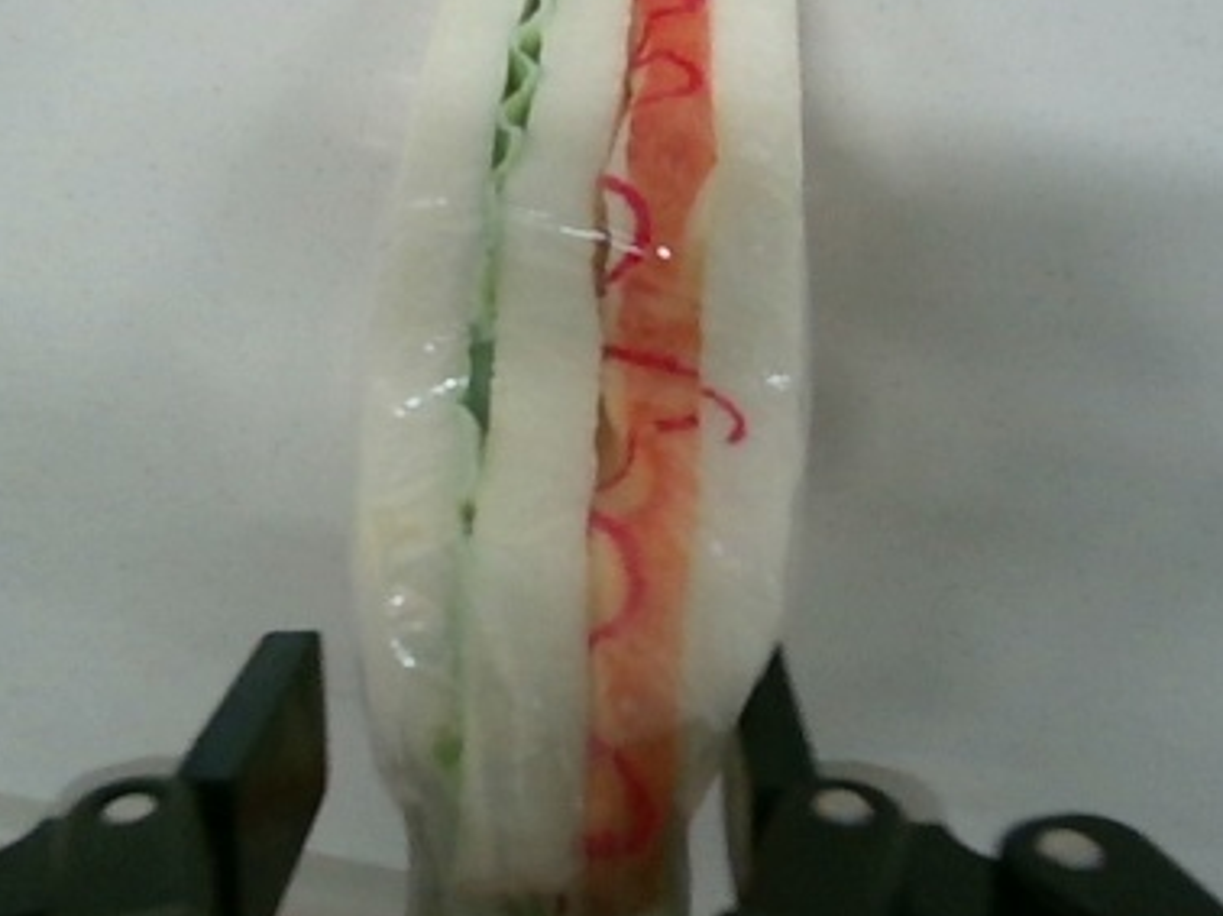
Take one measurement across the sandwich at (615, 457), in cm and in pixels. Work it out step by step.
Actual size ≈ 5.1 cm
Opposite edges: (360, 457), (804, 457)
Apparent size = 804 − 360 = 444 px
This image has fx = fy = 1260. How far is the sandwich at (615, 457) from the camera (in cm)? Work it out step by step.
Distance from the camera = focal length × actual size ÷ apparent size = 1260 × 5.1 ÷ 444 = 14.5 cm
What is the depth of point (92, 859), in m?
0.107
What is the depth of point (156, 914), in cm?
9.4
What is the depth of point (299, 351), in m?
0.216
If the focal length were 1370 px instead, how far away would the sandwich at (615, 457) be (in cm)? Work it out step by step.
Distance from the camera = focal length × actual size ÷ apparent size = 1370 × 5.1 ÷ 444 = 15.7 cm
